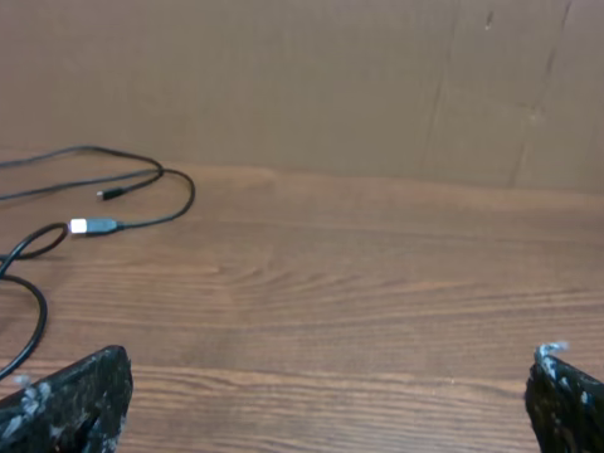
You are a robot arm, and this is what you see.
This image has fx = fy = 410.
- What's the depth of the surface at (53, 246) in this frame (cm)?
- roughly 42 cm
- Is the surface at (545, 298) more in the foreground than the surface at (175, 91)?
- yes
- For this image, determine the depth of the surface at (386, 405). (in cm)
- roughly 28 cm
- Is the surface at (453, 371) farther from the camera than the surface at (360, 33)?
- no
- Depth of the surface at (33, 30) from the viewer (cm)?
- roughly 55 cm
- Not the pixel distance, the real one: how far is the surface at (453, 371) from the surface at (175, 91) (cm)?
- roughly 50 cm
